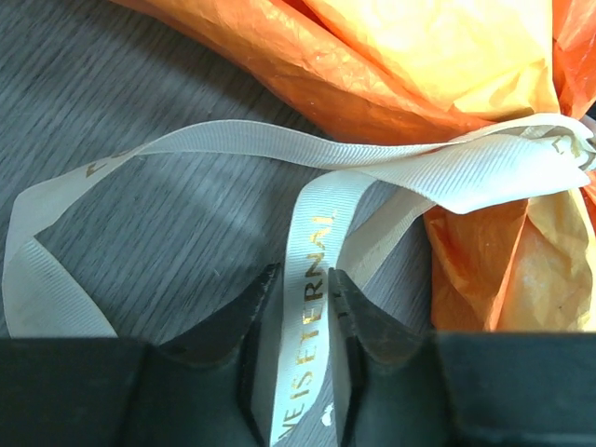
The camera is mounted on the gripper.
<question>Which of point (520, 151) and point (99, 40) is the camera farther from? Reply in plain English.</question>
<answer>Point (99, 40) lies farther out.</answer>
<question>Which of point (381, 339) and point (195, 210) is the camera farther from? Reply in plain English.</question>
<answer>Point (195, 210) lies farther out.</answer>
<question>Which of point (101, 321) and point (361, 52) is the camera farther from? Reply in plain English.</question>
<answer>Point (101, 321) lies farther out.</answer>
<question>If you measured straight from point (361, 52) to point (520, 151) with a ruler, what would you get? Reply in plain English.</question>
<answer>roughly 0.048 metres</answer>
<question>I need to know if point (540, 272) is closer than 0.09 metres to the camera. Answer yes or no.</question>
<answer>no</answer>
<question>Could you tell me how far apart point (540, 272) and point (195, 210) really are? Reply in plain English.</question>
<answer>Just about 0.123 metres.</answer>
